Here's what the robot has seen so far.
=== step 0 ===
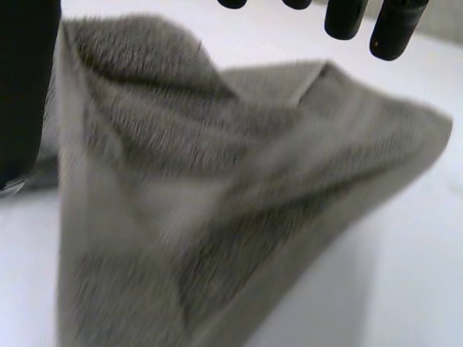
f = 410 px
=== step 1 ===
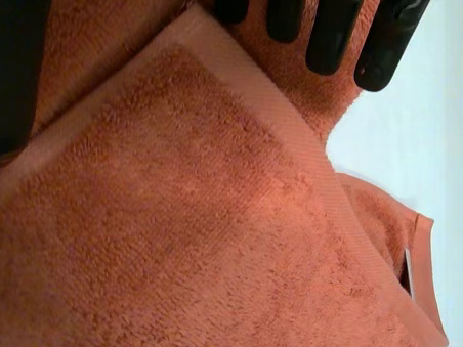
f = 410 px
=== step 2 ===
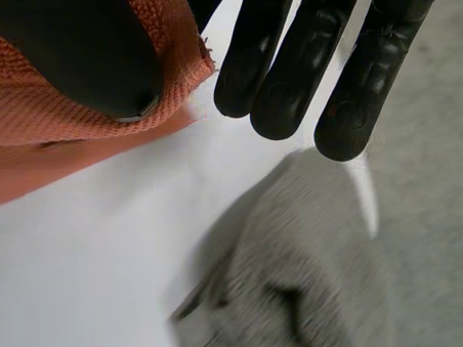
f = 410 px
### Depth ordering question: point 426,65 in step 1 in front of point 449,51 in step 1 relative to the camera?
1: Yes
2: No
1

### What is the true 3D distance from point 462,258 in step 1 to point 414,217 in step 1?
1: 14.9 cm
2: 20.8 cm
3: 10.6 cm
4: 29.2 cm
1

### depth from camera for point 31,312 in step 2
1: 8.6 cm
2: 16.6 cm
2

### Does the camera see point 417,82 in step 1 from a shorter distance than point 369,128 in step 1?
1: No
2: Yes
1

